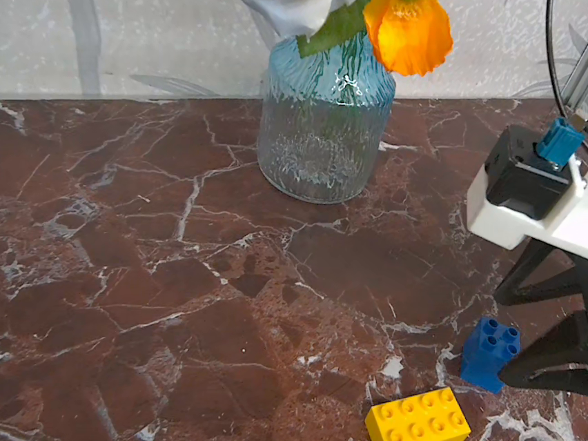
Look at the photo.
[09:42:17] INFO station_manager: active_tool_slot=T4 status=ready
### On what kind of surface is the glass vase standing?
A reddish-brown, marble-patterned surface

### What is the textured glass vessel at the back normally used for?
Holding flowers

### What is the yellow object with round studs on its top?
It is a toy building brick.

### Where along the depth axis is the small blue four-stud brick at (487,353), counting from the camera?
about 12.9 inches

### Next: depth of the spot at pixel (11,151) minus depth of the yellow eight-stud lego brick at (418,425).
about 6.1 inches

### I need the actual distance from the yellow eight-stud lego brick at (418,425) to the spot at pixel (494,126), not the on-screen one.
about 19.6 inches

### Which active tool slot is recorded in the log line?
The active tool slot recorded in the log line is T4.

